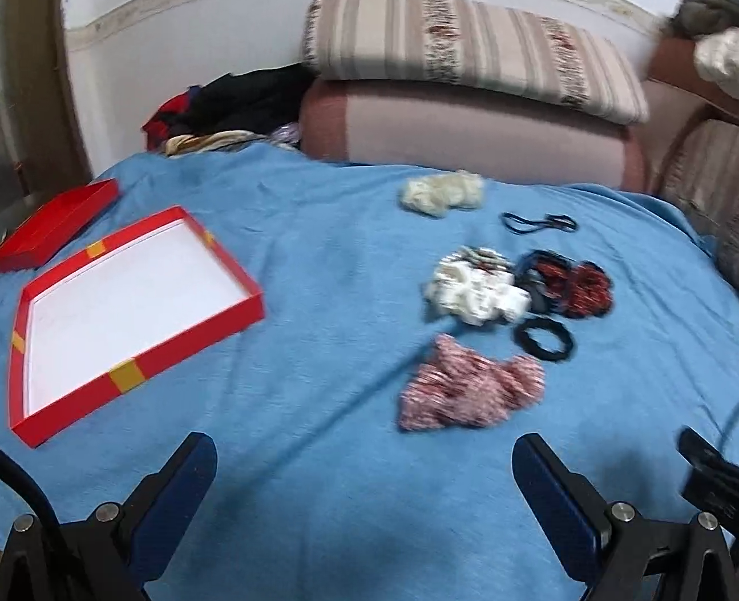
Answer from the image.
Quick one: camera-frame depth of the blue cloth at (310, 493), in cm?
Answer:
It's roughly 18.3 cm from the lens.
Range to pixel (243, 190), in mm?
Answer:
The depth is 508 mm.
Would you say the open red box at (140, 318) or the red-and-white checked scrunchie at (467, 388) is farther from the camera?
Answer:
It's the open red box.
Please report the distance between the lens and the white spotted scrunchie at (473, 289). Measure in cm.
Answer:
Roughly 28.1 cm from the viewpoint.
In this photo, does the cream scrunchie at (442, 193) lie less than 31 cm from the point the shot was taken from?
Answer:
no
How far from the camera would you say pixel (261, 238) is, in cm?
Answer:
Roughly 40.6 cm.
